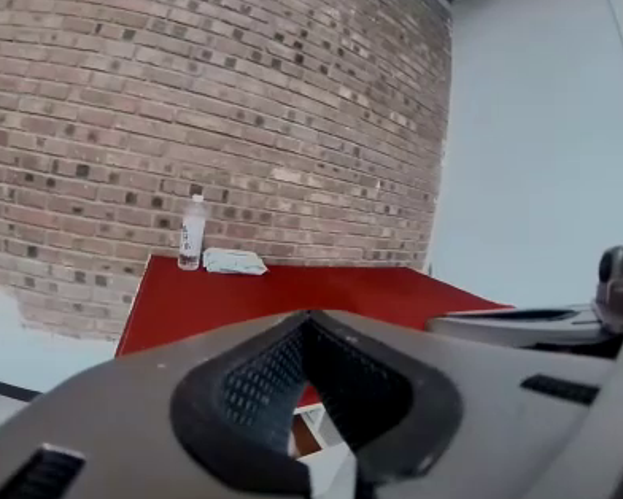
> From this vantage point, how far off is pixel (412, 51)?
979 mm.
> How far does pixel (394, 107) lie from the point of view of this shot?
1016 mm.
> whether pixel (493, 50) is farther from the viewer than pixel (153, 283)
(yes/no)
Yes.
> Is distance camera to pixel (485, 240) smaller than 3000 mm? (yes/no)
Yes.
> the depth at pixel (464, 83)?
1110 mm.
